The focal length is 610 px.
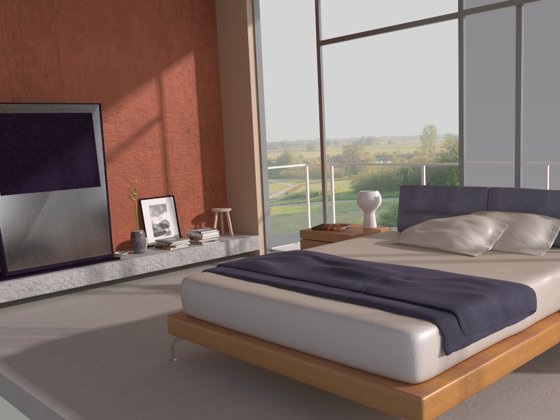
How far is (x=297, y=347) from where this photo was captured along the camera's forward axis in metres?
3.11

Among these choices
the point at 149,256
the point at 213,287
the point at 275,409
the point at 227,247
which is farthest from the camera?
the point at 227,247

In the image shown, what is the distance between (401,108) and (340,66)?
2.93 meters

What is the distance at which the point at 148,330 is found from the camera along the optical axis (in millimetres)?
4645

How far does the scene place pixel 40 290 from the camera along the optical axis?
5.57 metres

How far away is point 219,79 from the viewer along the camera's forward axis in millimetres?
7567

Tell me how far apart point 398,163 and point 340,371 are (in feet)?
14.0

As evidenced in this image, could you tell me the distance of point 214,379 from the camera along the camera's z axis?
362 centimetres

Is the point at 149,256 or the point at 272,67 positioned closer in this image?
the point at 149,256

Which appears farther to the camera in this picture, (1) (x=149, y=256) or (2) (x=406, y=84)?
(2) (x=406, y=84)

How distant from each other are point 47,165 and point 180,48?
90.1 inches

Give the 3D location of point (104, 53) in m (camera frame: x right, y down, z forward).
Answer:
(-1.87, -1.67, 6.52)

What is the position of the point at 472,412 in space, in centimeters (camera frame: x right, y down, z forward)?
(97, 102, 302)

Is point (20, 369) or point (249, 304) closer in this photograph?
point (249, 304)

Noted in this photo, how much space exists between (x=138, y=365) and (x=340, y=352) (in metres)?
1.62

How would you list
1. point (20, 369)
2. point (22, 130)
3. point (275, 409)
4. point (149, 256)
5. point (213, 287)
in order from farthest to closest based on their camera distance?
point (149, 256)
point (22, 130)
point (20, 369)
point (213, 287)
point (275, 409)

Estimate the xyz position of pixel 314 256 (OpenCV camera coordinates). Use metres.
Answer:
(0.23, 0.32, 4.14)

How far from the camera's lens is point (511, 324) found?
3.08 m

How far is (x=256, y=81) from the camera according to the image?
7215 mm

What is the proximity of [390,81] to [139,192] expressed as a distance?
18.9m

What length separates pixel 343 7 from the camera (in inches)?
933

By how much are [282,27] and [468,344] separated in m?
22.2

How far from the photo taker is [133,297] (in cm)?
569
